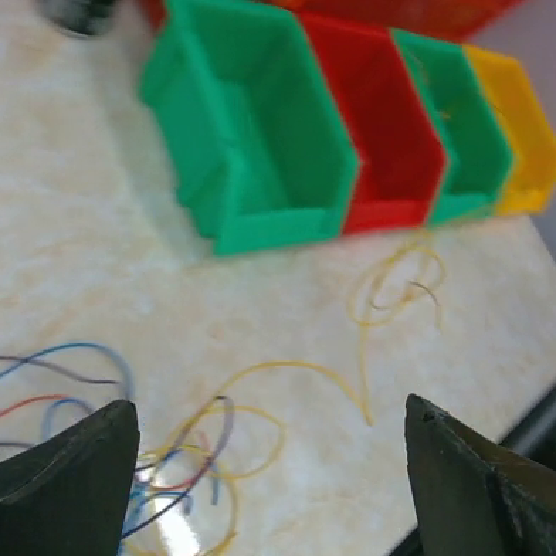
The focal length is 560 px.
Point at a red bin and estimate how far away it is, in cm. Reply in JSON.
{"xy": [363, 67], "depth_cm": 53.1}
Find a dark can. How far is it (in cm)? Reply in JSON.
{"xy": [70, 20], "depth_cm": 39.8}
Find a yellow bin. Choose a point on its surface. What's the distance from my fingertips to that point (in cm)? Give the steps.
Where the fingertips would meet: pixel (269, 412), depth ≈ 14.9 cm
Yellow bin: pixel (536, 173), depth ≈ 66.3 cm
Ahead = object depth - fingertip depth = 66.3 - 14.9 = 51.4 cm
Right of the fingertips ≈ 32.6 cm
Down from the fingertips ≈ -22.1 cm
Distance = sqrt(ahead^2 + right^2 + down^2) = sqrt(51.4^2 + 32.6^2 + (-22.1)^2) = 64.8 cm
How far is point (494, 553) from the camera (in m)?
0.088
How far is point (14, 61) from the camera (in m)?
0.378
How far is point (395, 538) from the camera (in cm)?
42.8
